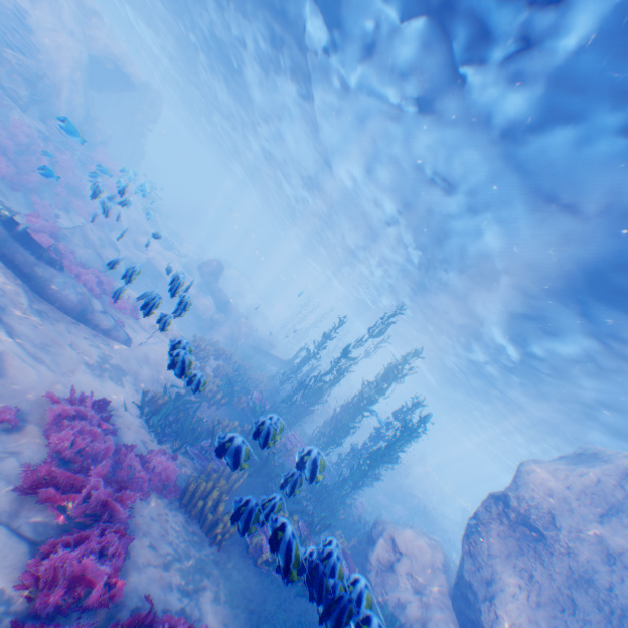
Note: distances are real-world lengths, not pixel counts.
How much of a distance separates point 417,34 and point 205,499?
13.2 metres

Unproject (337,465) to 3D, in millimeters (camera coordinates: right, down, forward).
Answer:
(1115, 7205, 15302)

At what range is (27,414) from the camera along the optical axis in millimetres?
6040

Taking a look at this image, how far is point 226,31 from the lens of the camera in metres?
17.8

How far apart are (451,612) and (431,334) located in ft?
72.9

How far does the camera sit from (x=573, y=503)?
954cm

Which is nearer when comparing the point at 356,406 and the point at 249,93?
the point at 356,406

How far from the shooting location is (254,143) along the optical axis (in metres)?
29.3

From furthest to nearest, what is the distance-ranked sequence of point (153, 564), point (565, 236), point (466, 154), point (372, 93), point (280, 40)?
point (280, 40), point (372, 93), point (466, 154), point (565, 236), point (153, 564)

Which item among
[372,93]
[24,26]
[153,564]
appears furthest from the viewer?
[24,26]

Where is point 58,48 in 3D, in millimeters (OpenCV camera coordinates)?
(-14742, -15311, 18586)

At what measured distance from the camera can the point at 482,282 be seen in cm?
1568

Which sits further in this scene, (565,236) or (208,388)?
(208,388)

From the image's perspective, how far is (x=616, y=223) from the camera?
8.44 m

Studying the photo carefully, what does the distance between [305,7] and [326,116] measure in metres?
4.57

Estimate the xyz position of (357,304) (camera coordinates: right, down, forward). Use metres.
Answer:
(6.37, -1.40, 47.09)

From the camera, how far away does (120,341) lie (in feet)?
35.4

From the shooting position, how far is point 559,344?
1441cm

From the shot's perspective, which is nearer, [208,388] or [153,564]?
[153,564]

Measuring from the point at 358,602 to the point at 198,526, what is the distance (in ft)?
13.5

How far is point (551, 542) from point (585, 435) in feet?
44.6

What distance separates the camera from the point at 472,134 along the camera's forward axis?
9950 millimetres

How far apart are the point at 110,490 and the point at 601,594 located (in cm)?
1177
